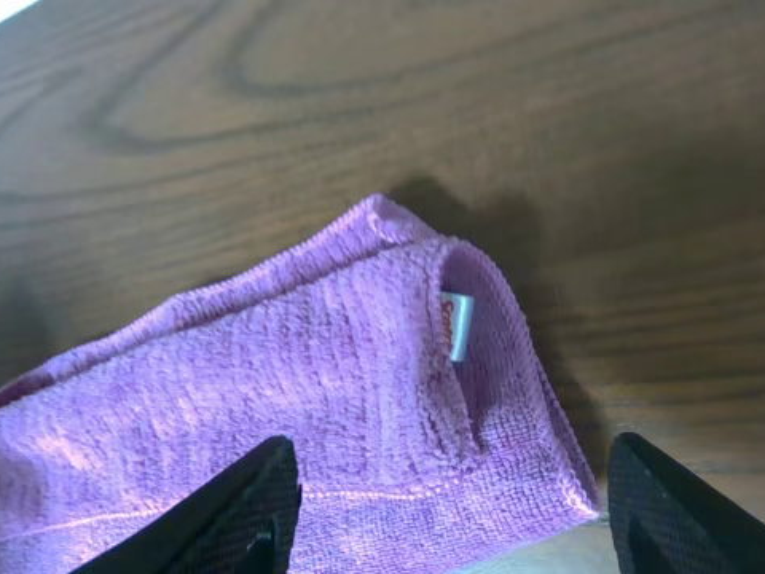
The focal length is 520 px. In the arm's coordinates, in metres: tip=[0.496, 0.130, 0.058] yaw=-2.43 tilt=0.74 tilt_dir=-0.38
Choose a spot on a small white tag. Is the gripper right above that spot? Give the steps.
Small white tag: pixel (456, 303)
Spot straight below the gripper: (514, 452)
Offset right in the image ≈ -0.014 m
Offset up in the image ≈ 0.040 m
Image right, in the arm's axes = (cos(yaw), sin(yaw)) = (cos(-2.43), sin(-2.43)) = (-0.757, -0.653)
Image up, in the arm's axes = (-sin(yaw), cos(yaw)) = (0.653, -0.757)
Move = offset right * image right + offset up * image up = -0.014 * (-0.757, -0.653) + 0.040 * (0.653, -0.757) = (0.037, -0.021) m
Target = tip + move = (0.496, 0.130) + (0.037, -0.021) = (0.533, 0.109) m
Distance to move = sqrt(0.037^2 + (-0.021)^2) = 0.043 m
Lined up (within 0.02 m)? 0.043 >= 0.02, so no
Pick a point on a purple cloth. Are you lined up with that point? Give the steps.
Purple cloth: pixel (294, 351)
Spot straight below the gripper: (514, 452)
Offset right in the image ≈ -0.070 m
Offset up in the image ≈ 0.027 m
Image right, in the arm's axes = (cos(yaw), sin(yaw)) = (cos(-2.43), sin(-2.43)) = (-0.757, -0.653)
Image up, in the arm's axes = (-sin(yaw), cos(yaw)) = (0.653, -0.757)
Move = offset right * image right + offset up * image up = -0.070 * (-0.757, -0.653) + 0.027 * (0.653, -0.757) = (0.071, 0.025) m
Target = tip + move = (0.496, 0.130) + (0.071, 0.025) = (0.567, 0.155) m
Distance to move = sqrt(0.071^2 + 0.025^2) = 0.075 m
Lined up (within 0.02 m)? 0.075 >= 0.02, so no
